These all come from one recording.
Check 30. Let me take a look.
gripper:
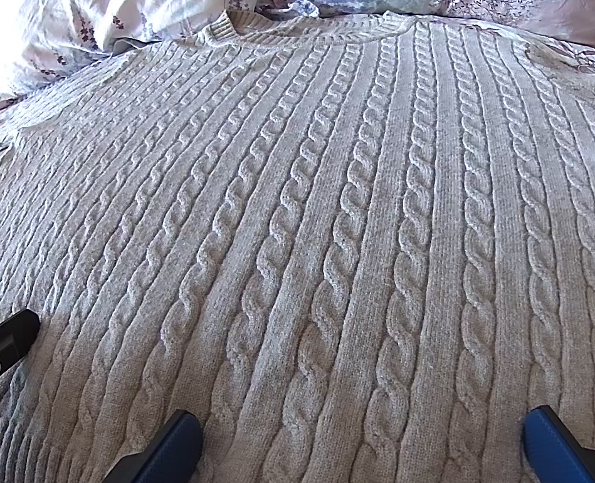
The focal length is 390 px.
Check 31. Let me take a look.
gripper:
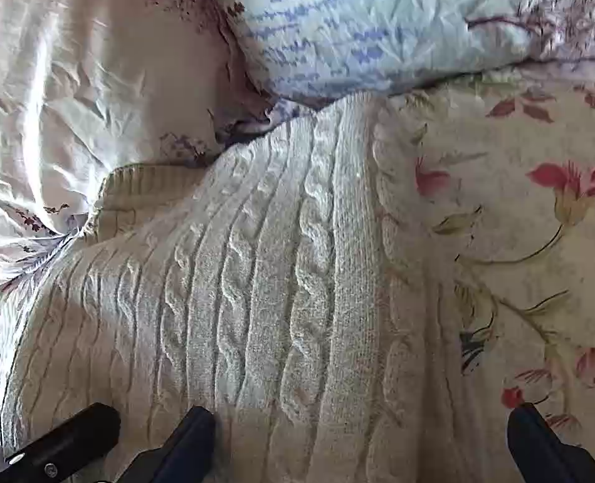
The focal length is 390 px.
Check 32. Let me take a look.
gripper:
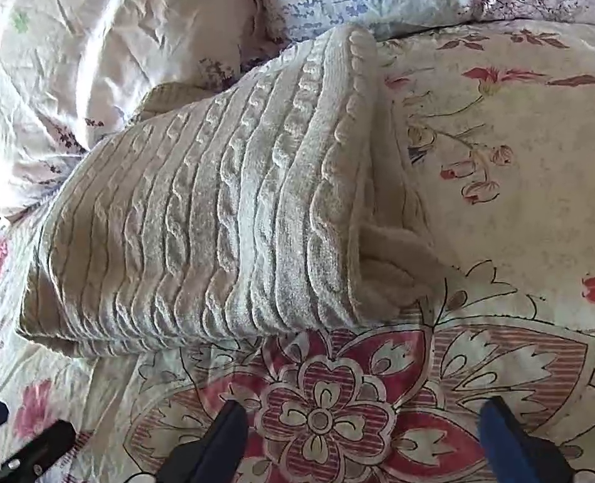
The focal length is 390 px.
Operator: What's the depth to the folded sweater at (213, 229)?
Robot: Around 6.2 in
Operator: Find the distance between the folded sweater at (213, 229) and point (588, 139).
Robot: Around 7.4 in
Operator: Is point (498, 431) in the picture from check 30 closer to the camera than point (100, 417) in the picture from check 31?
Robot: Yes
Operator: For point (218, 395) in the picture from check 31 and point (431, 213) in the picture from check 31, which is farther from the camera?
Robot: Point (431, 213) in the picture from check 31
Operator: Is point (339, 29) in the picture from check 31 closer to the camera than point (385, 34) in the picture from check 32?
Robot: Yes
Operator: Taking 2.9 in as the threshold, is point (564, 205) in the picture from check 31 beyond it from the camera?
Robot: Yes
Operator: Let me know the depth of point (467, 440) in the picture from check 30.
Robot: Around 3.4 in
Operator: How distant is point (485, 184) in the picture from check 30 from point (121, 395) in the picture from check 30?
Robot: Around 6.3 in
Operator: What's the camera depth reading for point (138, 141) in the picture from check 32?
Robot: Around 9.0 in
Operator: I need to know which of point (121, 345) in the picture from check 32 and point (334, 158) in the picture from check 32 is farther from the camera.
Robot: Point (121, 345) in the picture from check 32
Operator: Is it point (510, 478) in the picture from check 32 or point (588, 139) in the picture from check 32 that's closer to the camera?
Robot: Point (510, 478) in the picture from check 32
